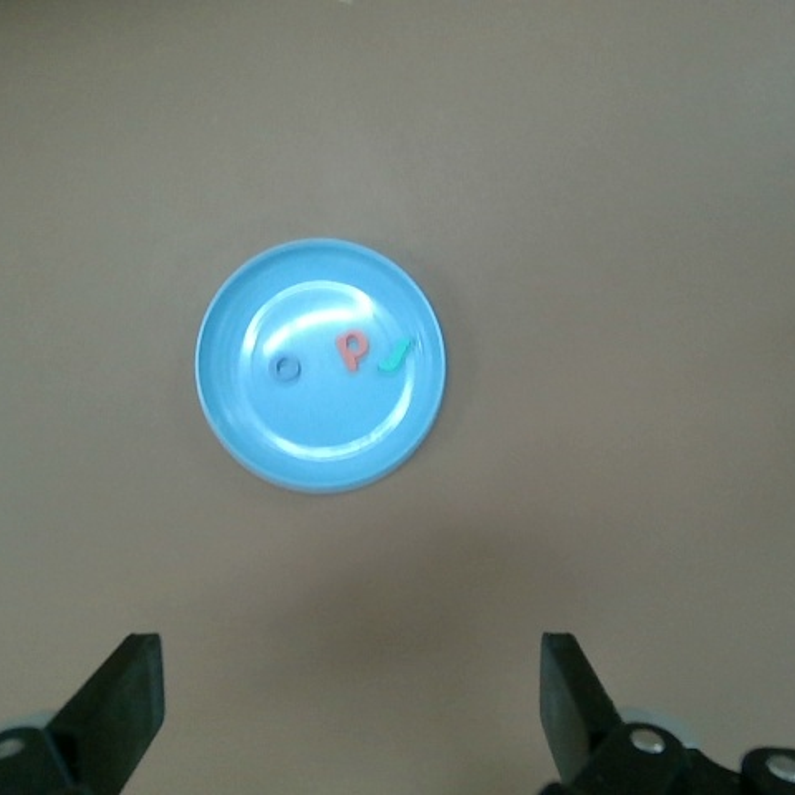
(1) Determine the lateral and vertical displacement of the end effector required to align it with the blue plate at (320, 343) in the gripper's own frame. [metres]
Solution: left by 0.051 metres, up by 0.080 metres
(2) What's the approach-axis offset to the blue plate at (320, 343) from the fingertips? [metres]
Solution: around 0.373 metres
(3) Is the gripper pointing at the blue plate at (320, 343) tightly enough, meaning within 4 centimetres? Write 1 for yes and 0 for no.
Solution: 0
